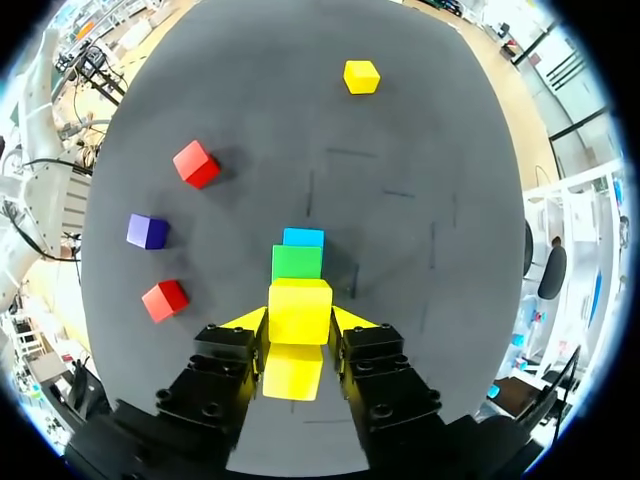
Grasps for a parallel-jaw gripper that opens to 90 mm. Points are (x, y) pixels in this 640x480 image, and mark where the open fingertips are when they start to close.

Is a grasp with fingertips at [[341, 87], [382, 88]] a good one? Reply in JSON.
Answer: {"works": true}

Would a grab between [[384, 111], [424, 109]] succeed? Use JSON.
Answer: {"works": false, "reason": "misses"}

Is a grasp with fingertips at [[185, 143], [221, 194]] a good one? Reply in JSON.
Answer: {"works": true}

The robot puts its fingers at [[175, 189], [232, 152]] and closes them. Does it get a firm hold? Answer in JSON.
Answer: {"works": true}

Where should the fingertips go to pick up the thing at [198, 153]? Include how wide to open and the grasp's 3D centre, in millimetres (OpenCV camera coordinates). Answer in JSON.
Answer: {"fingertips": [[180, 185], [221, 150]], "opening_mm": 53, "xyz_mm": [-103, -64, 182]}

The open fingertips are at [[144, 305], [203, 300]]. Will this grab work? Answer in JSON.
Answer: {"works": true}

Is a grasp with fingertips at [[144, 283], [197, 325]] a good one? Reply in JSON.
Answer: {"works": true}

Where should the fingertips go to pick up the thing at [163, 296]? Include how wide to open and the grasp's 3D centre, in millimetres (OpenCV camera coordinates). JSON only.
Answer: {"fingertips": [[155, 281], [184, 321]], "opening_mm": 51, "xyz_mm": [-138, 69, 172]}

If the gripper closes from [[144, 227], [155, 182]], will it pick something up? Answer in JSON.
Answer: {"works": false, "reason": "finger_hits_object"}

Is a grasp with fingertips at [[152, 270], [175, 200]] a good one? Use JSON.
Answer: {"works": true}

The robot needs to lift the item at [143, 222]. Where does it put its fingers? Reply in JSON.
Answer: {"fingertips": [[155, 208], [156, 257]]}

